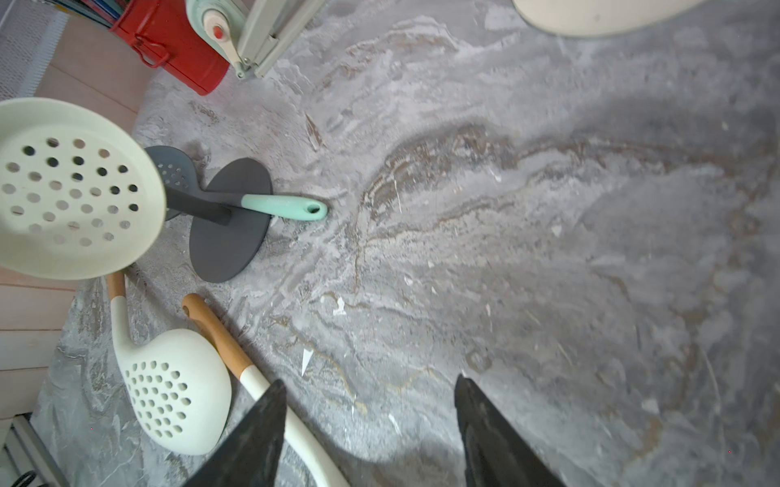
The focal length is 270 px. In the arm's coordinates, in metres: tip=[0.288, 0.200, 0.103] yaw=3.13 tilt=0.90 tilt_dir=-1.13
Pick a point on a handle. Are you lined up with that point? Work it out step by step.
Handle: at (302, 208)
Spot straight below the gripper: (446, 370)
Offset right in the picture ≈ -0.118 m
Offset up in the picture ≈ 0.121 m
Picture right, in the arm's axes = (cos(yaw), sin(yaw)) = (cos(3.13), sin(3.13)) = (-1.000, 0.012)
Picture up, in the arm's axes = (-sin(yaw), cos(yaw)) = (-0.012, -1.000)
Move = offset right · picture right + offset up · picture up = -0.118 · (-1.000, 0.012) + 0.121 · (-0.012, -1.000) = (0.117, -0.122) m
Goal = tip + move = (0.288, 0.200) + (0.117, -0.122) = (0.405, 0.078) m
Length of the move = √(0.117² + (-0.122)²) = 0.169 m
Lined up (within 0.02 m)? 0.169 ≥ 0.02, so no
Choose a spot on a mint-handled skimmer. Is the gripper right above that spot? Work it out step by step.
Mint-handled skimmer: at (174, 164)
Spot straight below the gripper: (446, 370)
Offset right in the picture ≈ -0.343 m
Offset up in the picture ≈ 0.222 m
Picture right, in the arm's axes = (cos(yaw), sin(yaw)) = (cos(3.13), sin(3.13)) = (-1.000, 0.012)
Picture up, in the arm's axes = (-sin(yaw), cos(yaw)) = (-0.012, -1.000)
Move = offset right · picture right + offset up · picture up = -0.343 · (-1.000, 0.012) + 0.222 · (-0.012, -1.000) = (0.340, -0.226) m
Goal = tip + move = (0.288, 0.200) + (0.340, -0.226) = (0.628, -0.026) m
Length of the move = √(0.340² + (-0.226)²) = 0.408 m
Lined up (within 0.02 m)? 0.408 ≥ 0.02, so no
